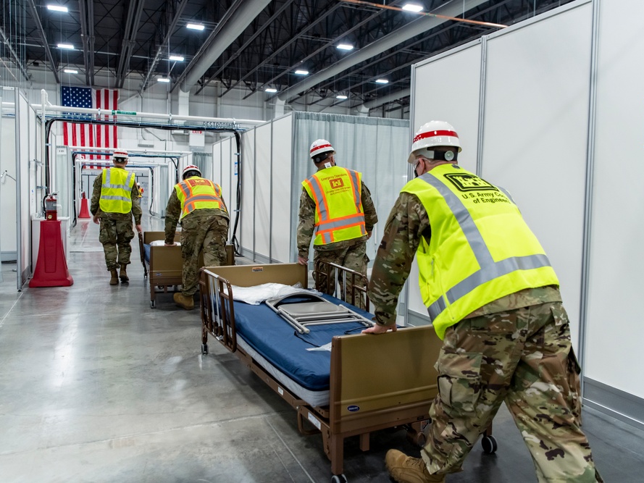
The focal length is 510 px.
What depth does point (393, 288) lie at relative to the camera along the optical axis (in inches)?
89.7

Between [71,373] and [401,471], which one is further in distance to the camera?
[71,373]

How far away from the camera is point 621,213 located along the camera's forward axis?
307cm

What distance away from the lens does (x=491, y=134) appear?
404 centimetres

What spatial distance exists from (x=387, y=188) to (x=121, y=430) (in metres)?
6.25

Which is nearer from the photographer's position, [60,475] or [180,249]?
[60,475]

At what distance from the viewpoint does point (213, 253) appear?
570cm

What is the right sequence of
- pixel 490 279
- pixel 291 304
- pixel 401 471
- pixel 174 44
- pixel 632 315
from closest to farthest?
pixel 490 279, pixel 401 471, pixel 632 315, pixel 291 304, pixel 174 44

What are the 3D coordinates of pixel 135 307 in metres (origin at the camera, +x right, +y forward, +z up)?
(-2.19, 6.02, -0.78)

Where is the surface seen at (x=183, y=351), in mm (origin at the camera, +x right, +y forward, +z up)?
(-1195, 4416, -951)

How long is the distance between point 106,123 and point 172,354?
6.02 meters

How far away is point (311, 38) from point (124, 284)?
27.3 feet

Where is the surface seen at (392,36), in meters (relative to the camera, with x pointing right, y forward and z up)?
(1.61, 11.65, 4.64)

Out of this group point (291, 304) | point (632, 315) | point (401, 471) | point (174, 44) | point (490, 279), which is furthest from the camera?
point (174, 44)

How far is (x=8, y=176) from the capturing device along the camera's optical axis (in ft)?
27.6

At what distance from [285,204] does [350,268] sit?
140 inches

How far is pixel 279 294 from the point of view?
13.3 ft

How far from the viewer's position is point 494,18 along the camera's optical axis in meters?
11.7

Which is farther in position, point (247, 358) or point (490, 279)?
point (247, 358)

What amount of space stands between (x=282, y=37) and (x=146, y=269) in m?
9.37

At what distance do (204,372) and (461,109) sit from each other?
3.01 metres

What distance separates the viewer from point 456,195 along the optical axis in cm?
203

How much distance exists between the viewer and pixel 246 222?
10.0 m
